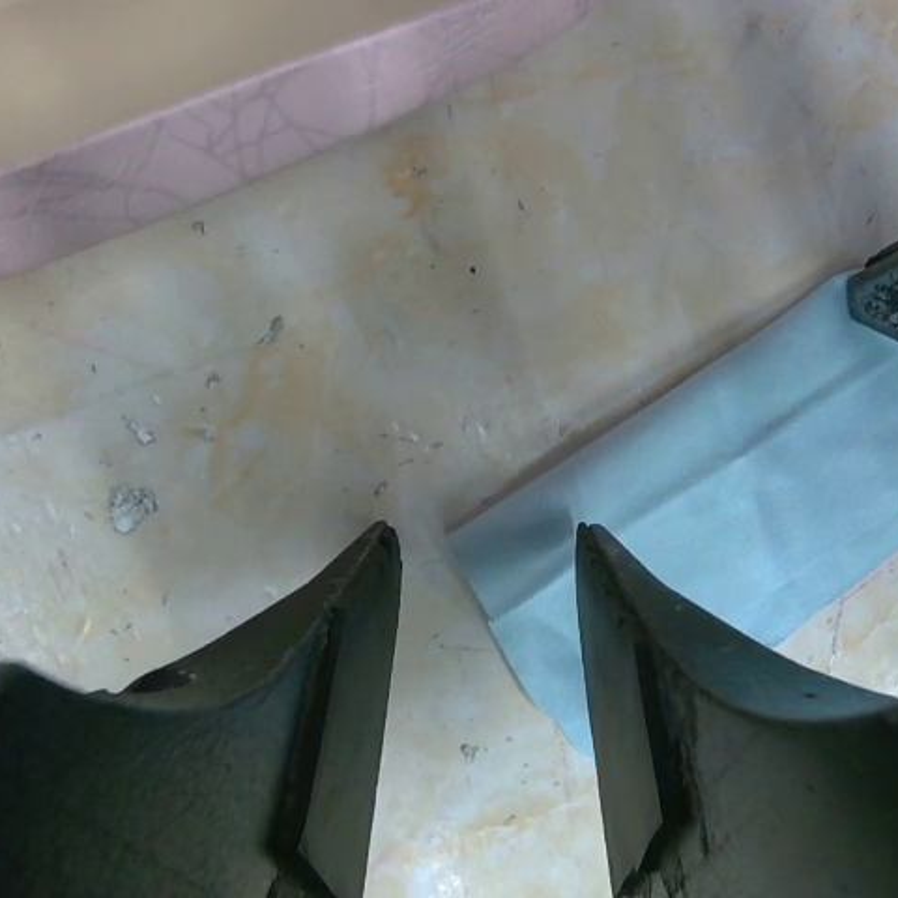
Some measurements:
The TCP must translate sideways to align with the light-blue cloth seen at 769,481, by 67 mm right.
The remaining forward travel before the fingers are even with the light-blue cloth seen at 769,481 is 25 mm.
